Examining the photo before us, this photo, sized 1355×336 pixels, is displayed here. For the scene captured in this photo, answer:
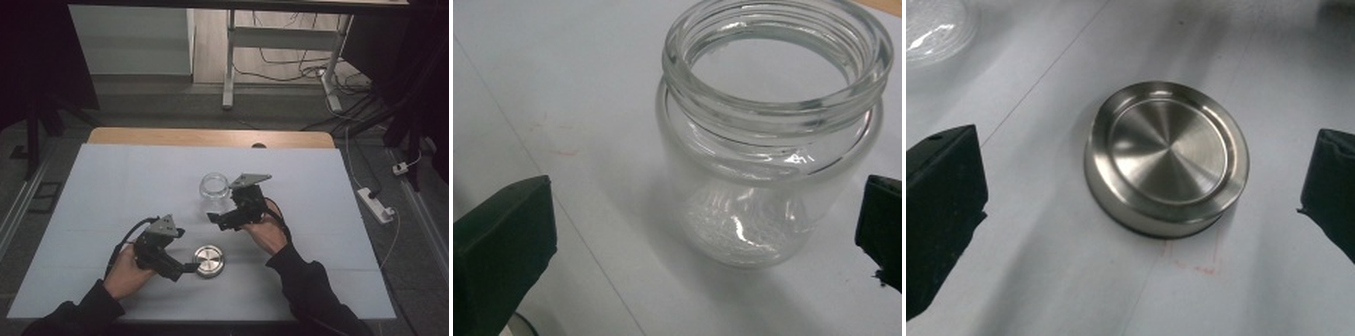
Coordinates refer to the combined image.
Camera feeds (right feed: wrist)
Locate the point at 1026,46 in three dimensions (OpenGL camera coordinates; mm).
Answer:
(-57, 67, -180)

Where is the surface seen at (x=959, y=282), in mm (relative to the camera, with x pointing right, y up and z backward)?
(-64, -43, -122)

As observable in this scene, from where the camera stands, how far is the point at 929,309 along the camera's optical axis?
116 mm

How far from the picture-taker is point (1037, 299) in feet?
0.407

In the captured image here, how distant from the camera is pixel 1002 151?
14.9 cm

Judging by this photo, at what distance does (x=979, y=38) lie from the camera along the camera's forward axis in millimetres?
177

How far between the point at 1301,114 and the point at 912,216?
0.200 m

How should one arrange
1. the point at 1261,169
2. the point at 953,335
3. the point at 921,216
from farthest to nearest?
the point at 1261,169 > the point at 953,335 > the point at 921,216

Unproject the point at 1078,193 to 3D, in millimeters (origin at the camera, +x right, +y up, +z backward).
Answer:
(-23, -12, -147)

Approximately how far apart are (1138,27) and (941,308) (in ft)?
0.582

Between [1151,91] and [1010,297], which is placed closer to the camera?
[1010,297]

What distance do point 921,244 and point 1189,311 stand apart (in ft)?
0.343

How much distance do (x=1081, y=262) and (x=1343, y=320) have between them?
115 millimetres

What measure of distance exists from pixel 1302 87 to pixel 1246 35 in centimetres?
5.0

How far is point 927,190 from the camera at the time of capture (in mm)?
63

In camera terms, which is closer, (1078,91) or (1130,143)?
(1130,143)

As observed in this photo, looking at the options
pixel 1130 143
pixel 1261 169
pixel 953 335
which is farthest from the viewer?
pixel 1261 169

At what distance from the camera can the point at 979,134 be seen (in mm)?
151

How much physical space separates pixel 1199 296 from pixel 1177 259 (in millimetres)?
17

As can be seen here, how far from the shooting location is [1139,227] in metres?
0.138

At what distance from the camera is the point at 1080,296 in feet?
0.419

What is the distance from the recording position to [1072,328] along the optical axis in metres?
0.122

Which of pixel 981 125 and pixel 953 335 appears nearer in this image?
pixel 953 335
